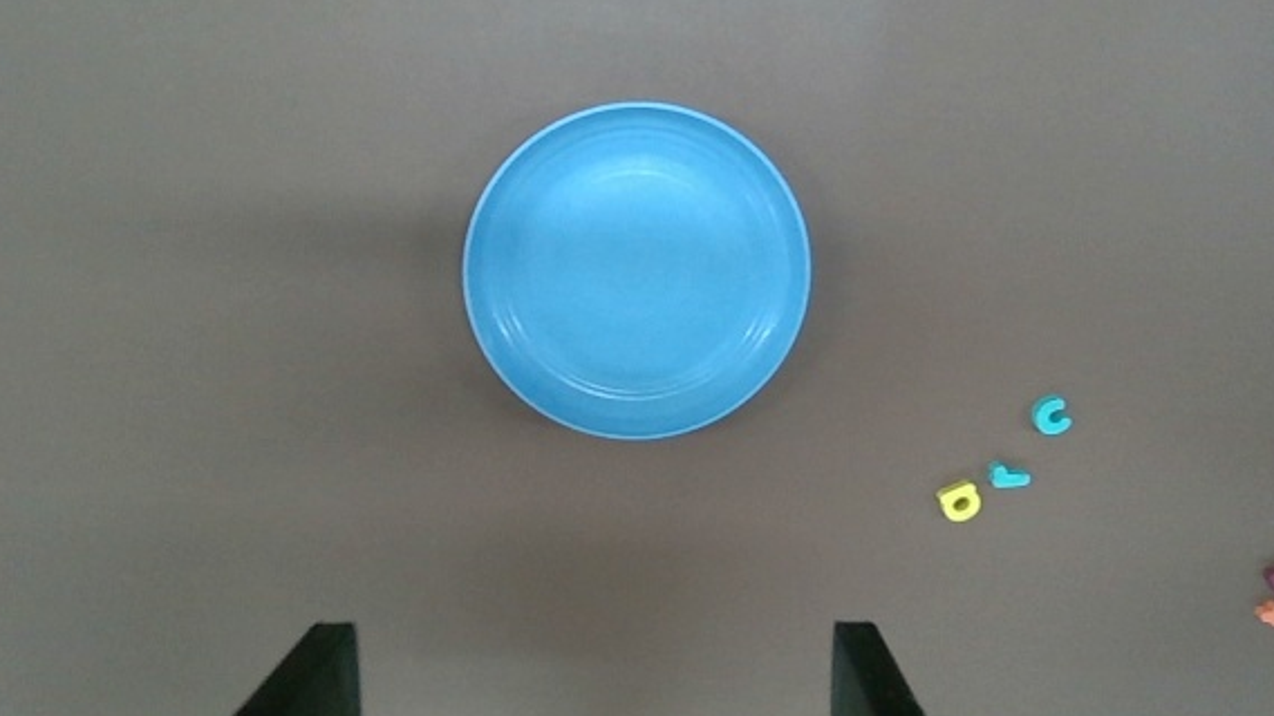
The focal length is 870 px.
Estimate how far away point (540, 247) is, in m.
0.506
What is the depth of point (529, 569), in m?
0.572
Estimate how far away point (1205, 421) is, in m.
0.578
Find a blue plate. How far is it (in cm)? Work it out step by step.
Pixel: (634, 269)
Edges: (462, 271), (811, 271)
Apparent size = 811 - 462 = 349 px
Real size ≈ 19.9 cm
Distance from the camera = focal length × real size / apparent size = 870 × 19.9 / 349 = 49.6 cm
